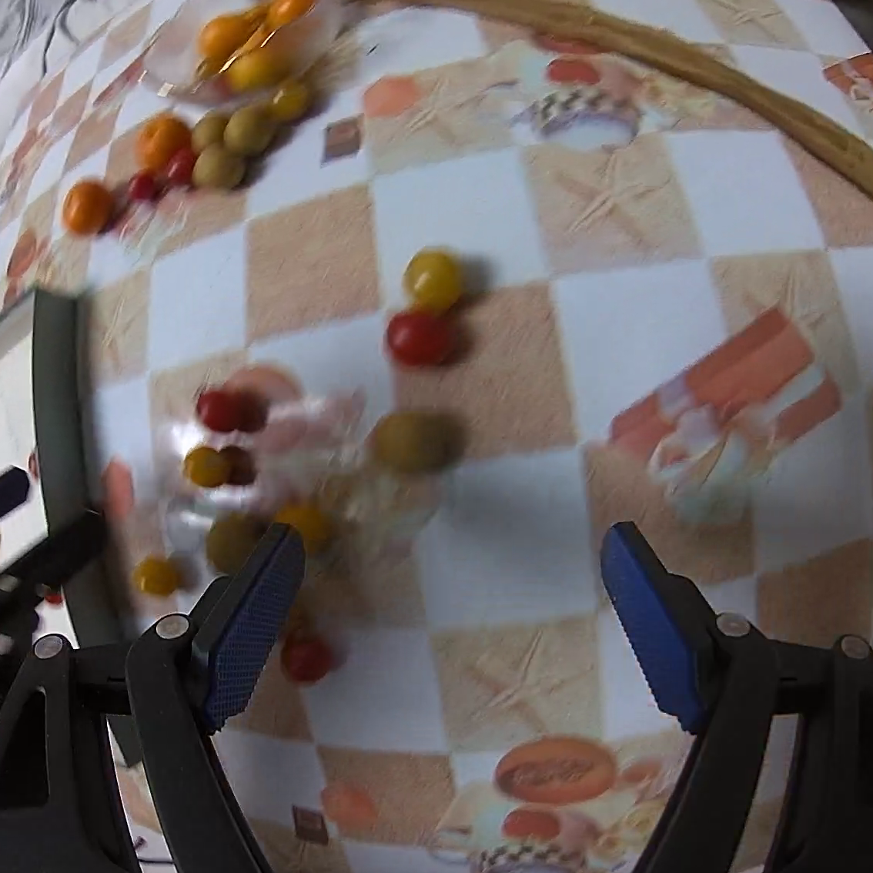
### Which way, up or down in the image, would the yellow tomato at [434, 279] have to slide to end up at the long wooden stick at [694, 75]?
up

### What 3D move in camera directions (left/right, up/down, forward/back) takes the long wooden stick at [694, 75] to the position of the olive-coloured fruit at [413, 442]? In centimetres, please.
left: 13 centimetres; down: 17 centimetres; back: 0 centimetres

### Is the width of the yellow tomato at [434, 279] larger than 1 centimetre?
yes

### Does the olive-coloured fruit at [413, 442] measure less than 5 centimetres in width?
yes

